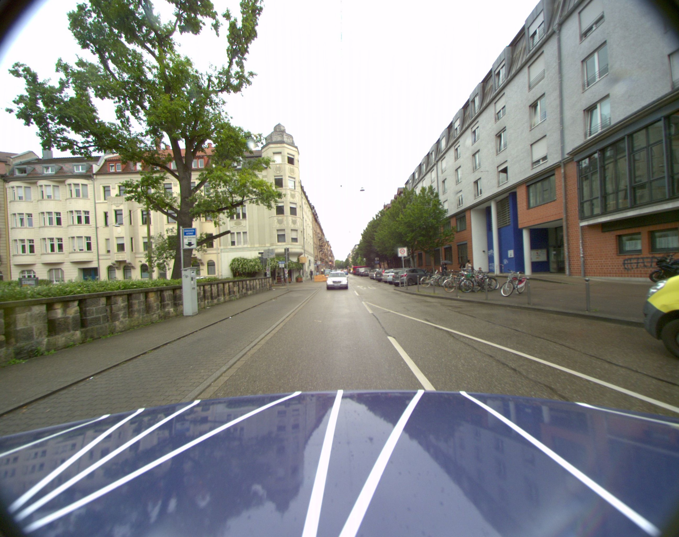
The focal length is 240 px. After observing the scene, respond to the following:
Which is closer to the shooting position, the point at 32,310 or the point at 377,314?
the point at 32,310

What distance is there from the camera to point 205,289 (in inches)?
414

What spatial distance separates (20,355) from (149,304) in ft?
10.0

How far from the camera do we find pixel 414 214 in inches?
1029

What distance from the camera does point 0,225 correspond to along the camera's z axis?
31871 millimetres

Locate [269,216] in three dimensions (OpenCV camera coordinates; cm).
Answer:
(-962, -735, 3223)

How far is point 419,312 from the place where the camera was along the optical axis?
913 centimetres

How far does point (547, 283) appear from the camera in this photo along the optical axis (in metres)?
13.9

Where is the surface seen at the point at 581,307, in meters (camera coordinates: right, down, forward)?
(8.06, 1.21, 7.99)

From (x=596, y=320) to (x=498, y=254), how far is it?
1714cm

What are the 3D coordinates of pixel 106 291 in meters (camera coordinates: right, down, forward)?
(-6.47, 0.56, 6.60)

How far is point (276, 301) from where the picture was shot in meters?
13.5

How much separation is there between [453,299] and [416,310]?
122 inches

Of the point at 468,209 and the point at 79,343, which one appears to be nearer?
the point at 79,343

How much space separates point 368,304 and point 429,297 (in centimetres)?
349

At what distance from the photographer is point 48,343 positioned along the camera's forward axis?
487cm

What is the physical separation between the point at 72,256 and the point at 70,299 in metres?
39.7

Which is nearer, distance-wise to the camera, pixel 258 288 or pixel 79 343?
pixel 79 343

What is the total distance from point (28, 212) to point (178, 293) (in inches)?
1718

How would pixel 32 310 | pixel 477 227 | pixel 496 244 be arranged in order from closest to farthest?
pixel 32 310 → pixel 496 244 → pixel 477 227

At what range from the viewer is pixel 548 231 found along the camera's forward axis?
19.1m

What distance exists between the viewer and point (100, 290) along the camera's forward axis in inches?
255

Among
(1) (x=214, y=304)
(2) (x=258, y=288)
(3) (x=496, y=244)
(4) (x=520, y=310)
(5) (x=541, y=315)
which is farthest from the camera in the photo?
(3) (x=496, y=244)
